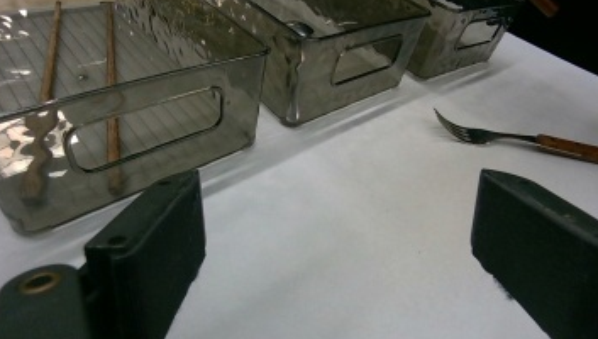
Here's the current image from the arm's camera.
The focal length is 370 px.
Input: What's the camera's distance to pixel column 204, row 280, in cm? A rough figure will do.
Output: roughly 19cm
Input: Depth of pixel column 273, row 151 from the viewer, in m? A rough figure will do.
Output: roughly 0.27m
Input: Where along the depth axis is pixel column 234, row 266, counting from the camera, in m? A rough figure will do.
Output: roughly 0.20m
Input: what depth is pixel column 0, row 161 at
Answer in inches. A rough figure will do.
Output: roughly 6in
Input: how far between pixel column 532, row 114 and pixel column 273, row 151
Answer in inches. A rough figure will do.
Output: roughly 12in
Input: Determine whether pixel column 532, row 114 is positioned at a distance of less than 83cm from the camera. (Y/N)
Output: Y
